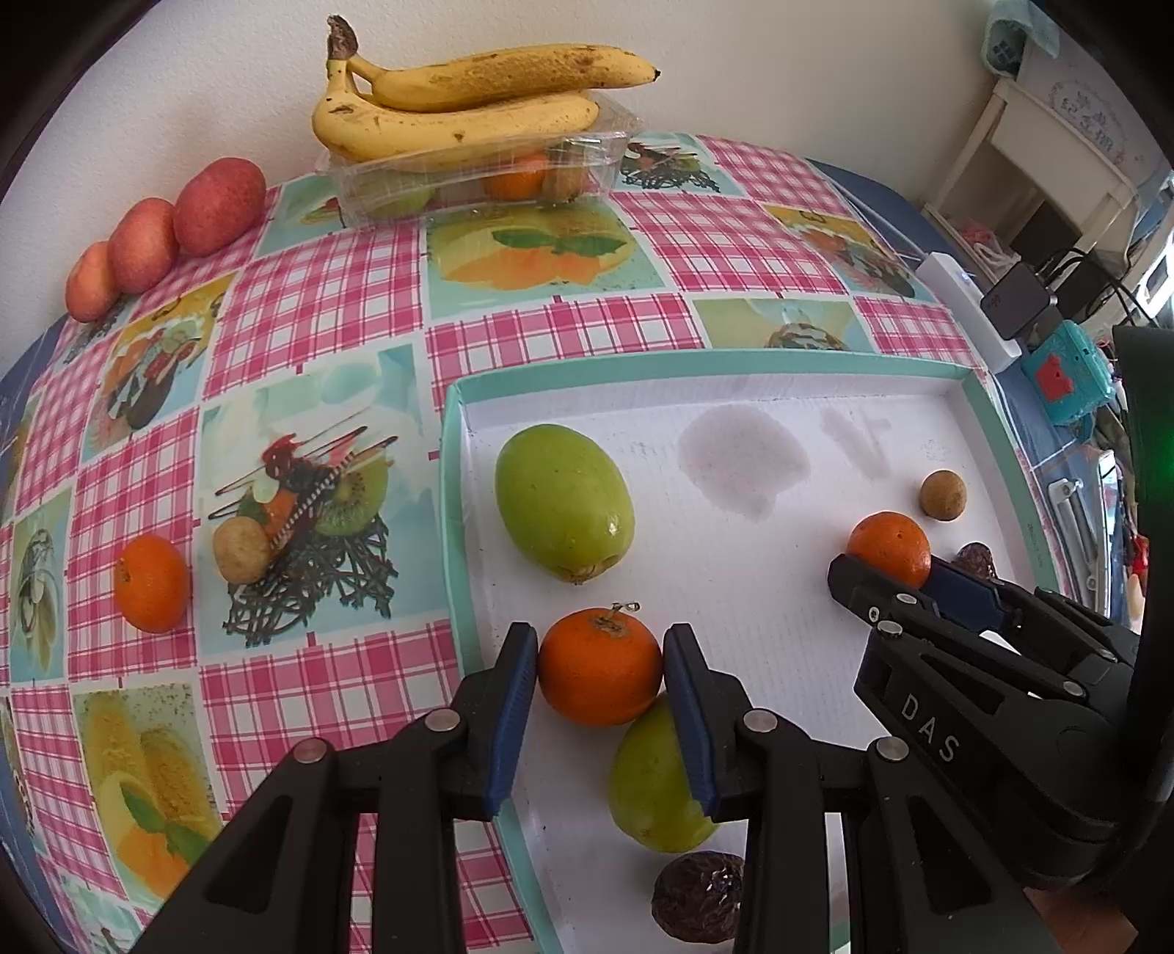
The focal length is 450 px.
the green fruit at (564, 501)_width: 0.036 m.
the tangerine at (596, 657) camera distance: 0.109 m.
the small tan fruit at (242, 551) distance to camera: 0.120 m.
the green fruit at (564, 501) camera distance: 0.122 m.
